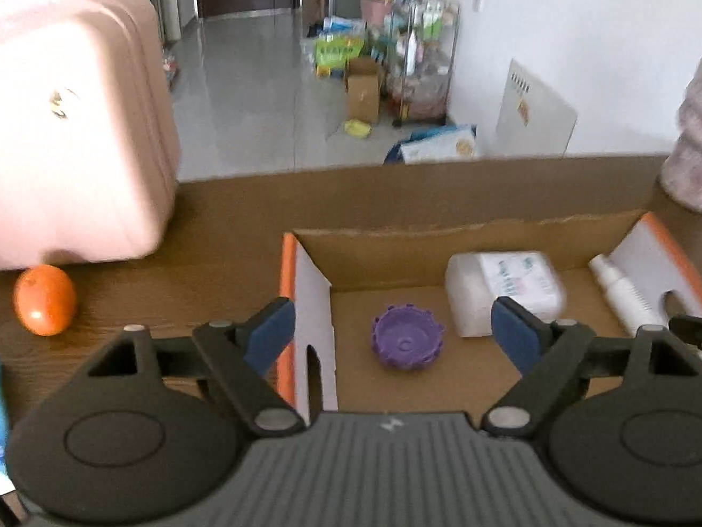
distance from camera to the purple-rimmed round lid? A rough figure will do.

28 centimeters.

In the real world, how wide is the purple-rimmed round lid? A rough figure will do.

5 centimeters.

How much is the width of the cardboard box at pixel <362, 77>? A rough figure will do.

17 centimeters.

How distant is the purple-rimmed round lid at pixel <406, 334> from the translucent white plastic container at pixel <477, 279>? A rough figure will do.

7 centimeters.

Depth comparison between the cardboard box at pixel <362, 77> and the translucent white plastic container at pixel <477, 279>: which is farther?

The cardboard box.

